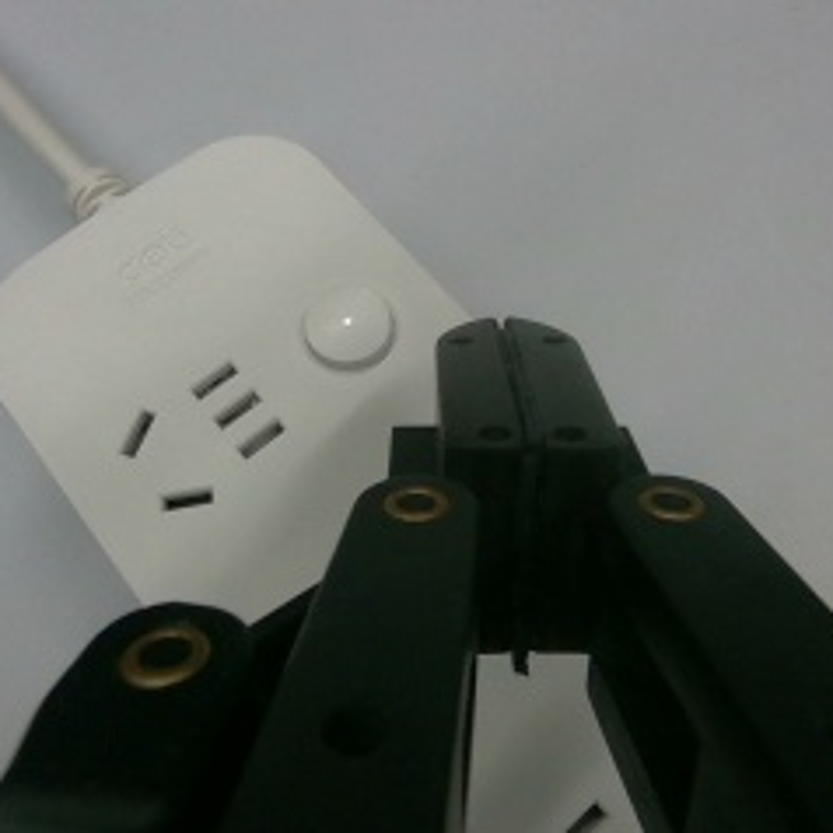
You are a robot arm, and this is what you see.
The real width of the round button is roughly 1.4 cm.
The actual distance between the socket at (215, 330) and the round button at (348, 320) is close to 2.2 cm.
